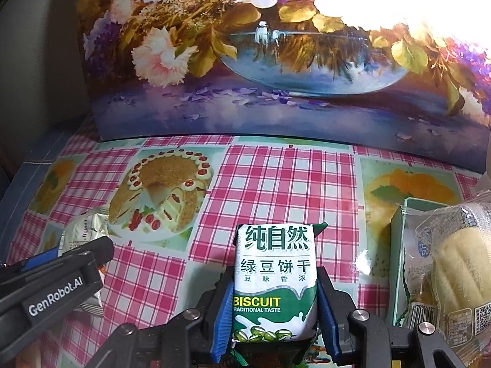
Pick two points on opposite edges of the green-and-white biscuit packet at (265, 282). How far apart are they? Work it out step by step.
True size ≈ 3.9 cm
Opposite edges: (234, 282), (316, 282)
Apparent size = 316 − 234 = 82 px
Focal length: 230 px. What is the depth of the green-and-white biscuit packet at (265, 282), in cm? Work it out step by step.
Depth = focal length × true size / apparent size = 230 × 3.9 / 82 = 10.9 cm
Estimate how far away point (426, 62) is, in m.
0.134
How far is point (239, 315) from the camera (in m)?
0.095
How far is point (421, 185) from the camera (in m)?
0.181
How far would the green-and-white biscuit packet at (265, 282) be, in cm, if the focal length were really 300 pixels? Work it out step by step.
Depth = focal length × true size / apparent size = 300 × 3.9 / 82 = 14.3 cm
